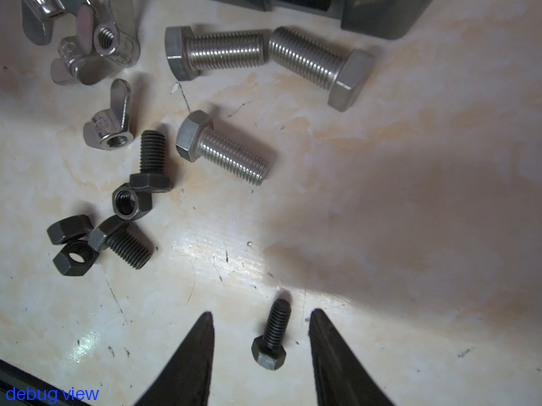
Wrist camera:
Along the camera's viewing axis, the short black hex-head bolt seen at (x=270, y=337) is 13.4 cm out.
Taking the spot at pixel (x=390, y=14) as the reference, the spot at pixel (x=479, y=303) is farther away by 2.9 cm.
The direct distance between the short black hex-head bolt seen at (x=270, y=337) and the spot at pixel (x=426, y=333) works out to 8.6 cm.
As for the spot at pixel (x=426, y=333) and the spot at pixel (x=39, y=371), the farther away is the spot at pixel (x=39, y=371).
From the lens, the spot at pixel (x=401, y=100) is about 11.9 cm away.
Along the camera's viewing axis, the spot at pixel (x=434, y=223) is 12.3 cm out.
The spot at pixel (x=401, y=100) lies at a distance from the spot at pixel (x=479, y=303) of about 10.7 cm.
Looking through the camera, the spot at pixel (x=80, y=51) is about 13.4 cm away.
